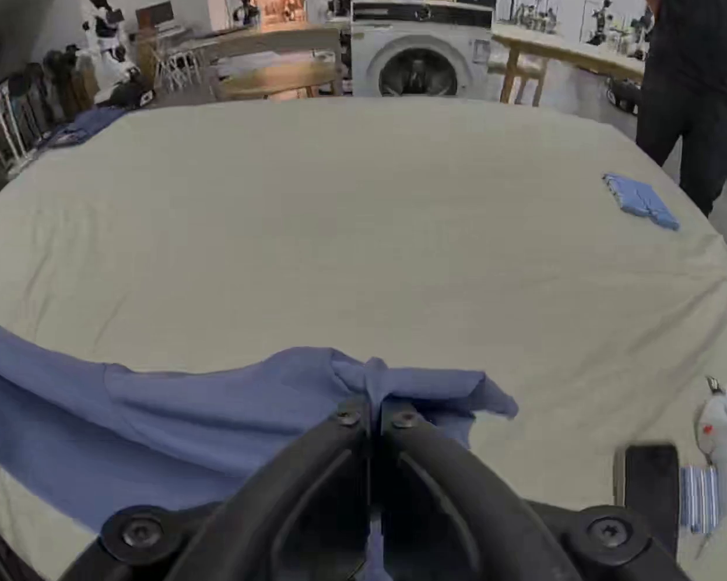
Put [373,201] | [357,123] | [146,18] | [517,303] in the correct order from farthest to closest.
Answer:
[146,18]
[357,123]
[373,201]
[517,303]

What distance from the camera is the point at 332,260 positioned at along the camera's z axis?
1.305 ft

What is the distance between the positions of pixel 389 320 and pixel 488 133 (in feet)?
1.848

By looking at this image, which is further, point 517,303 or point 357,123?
point 357,123

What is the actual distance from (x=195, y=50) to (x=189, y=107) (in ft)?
2.338

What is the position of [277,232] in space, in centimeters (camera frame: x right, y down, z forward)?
(-11.6, -7.6, 43.4)

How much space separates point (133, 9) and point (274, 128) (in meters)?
5.526

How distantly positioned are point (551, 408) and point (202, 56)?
6.450ft

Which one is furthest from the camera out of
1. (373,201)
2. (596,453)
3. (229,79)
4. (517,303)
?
(229,79)

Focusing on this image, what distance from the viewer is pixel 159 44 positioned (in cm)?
308.2

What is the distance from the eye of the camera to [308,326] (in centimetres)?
33.6

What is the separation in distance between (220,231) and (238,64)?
12.455ft

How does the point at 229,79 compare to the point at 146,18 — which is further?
the point at 146,18

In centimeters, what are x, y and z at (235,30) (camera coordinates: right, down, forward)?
(-70.3, -135.3, 130.0)

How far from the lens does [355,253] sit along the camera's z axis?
40.5cm

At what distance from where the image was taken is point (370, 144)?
0.615 metres

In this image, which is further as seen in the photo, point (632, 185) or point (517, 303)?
point (632, 185)

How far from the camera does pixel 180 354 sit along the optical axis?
31.1cm

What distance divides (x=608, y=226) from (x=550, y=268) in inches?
7.29

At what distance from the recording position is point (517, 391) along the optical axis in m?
0.280

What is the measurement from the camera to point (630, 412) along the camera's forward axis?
248 mm

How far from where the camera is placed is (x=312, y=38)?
1.200m

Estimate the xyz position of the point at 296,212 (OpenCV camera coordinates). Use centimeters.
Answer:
(-9.8, -11.2, 46.4)
